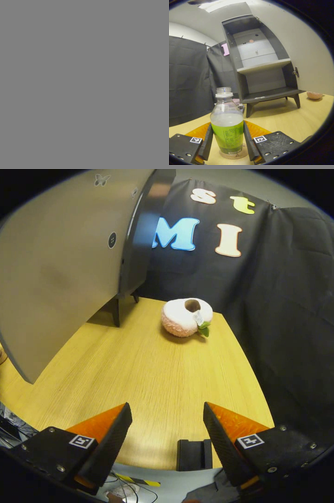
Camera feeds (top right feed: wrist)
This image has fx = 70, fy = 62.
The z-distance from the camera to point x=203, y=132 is 7.2 centimeters.
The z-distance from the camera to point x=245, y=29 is 58.6 centimeters.
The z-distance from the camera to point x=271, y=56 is 63.7 centimeters.
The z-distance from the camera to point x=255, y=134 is 8.7 centimeters.
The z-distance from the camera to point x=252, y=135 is 8.5 centimeters.
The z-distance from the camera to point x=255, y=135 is 8.4 centimeters.
